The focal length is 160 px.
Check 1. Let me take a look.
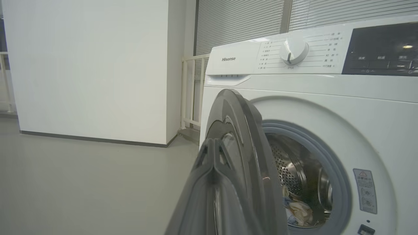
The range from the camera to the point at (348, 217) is 0.3 meters.
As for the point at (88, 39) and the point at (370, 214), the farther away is the point at (88, 39).
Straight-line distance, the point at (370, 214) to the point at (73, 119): 2.1 meters.
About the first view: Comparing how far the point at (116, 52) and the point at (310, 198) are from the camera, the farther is the point at (116, 52).
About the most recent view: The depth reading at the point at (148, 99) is 1.6 meters.
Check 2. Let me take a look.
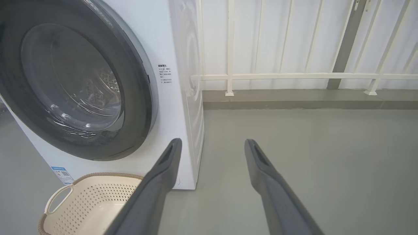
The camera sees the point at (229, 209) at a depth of 0.6 meters.
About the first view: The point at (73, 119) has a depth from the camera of 1.6 meters.
